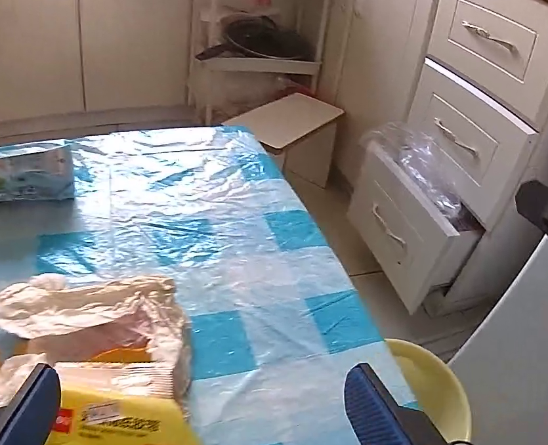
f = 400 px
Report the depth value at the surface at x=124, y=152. ~0.457 meters
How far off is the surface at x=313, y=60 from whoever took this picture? ~1.231 meters
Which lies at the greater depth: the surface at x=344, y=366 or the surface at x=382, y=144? The surface at x=382, y=144
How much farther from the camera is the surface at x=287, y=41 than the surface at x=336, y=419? ~0.967 meters
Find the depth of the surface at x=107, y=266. ~0.321 meters
